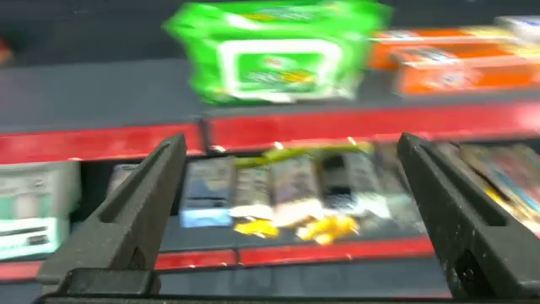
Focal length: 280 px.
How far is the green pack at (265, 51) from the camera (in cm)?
29.2
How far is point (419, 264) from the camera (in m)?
0.76
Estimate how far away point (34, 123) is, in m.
0.34
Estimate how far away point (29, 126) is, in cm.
33.4
